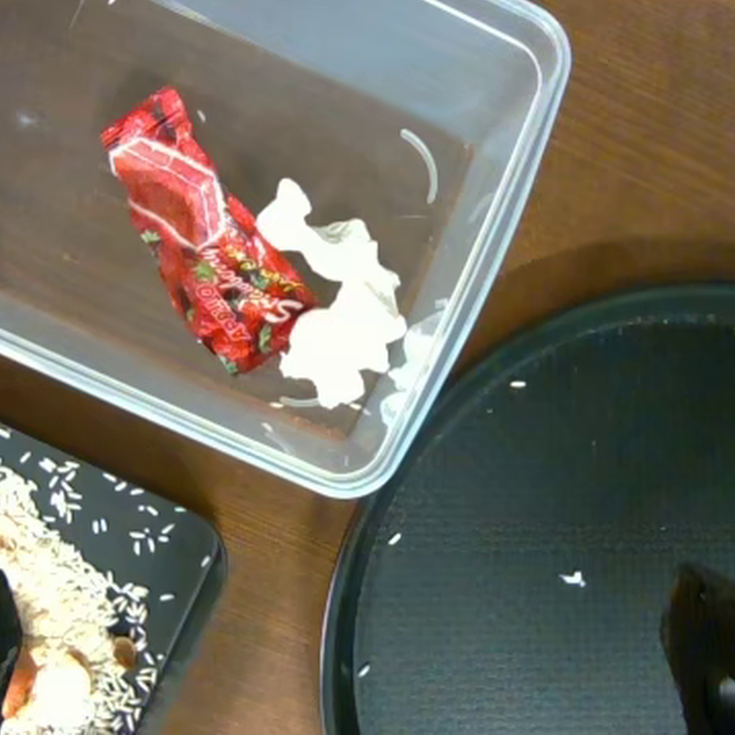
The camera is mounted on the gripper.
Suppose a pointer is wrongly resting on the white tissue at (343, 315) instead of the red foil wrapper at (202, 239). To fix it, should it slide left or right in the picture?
left
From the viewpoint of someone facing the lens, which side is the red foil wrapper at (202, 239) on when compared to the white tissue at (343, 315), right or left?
right
